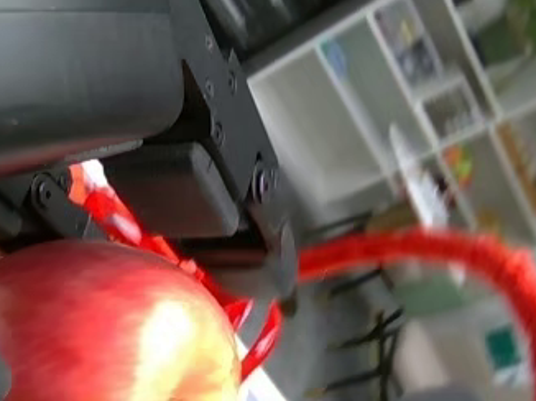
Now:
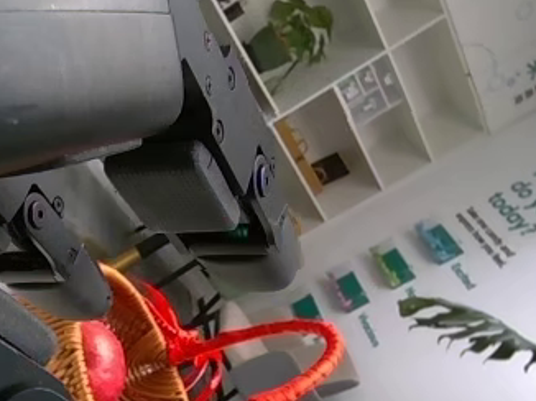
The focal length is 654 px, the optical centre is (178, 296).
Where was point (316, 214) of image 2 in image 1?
[530, 235]
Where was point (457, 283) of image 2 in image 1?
out of view
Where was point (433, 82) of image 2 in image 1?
out of view
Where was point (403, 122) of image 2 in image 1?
out of view
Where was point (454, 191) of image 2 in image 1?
out of view
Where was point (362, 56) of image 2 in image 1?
out of view
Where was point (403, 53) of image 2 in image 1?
out of view
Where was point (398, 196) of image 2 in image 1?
out of view
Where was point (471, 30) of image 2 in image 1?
out of view
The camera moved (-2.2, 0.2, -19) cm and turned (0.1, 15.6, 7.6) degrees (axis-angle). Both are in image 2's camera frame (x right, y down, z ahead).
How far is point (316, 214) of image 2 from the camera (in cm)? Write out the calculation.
In image 1: (530, 235)
Lens distortion: small
Corrected for the turn = (530, 235) rotated by (-0.1, -15.6, -7.6) degrees = (316, 211)
Disparity in y = 211 − 214 = -3 px, too small to triangulate
Depth ≈ 423.2 cm
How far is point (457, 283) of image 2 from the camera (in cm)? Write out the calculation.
In image 1: out of view, so can't triangulate
Depth ≈ 331.4 cm
